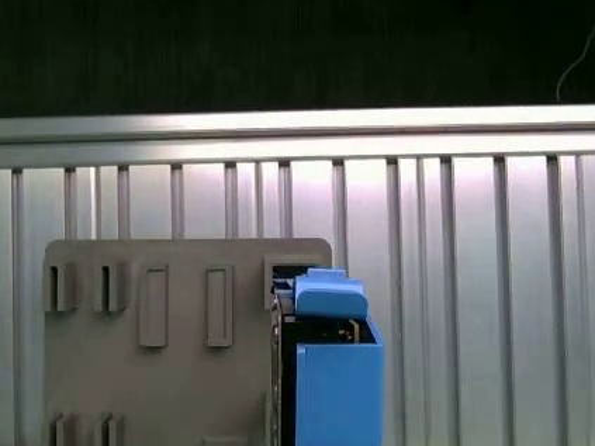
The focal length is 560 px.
Operator: What's the camera depth reading for the point at column 6, row 197 (cm)?
Robot: 40.2 centimeters.
Operator: The point at column 252, row 49 is how far from the camera (cm)?
Robot: 122.9 centimeters.
Operator: Please tell me the depth of the point at column 467, row 151 as seen from the camera. (Unit: cm)
Robot: 41.4 centimeters.
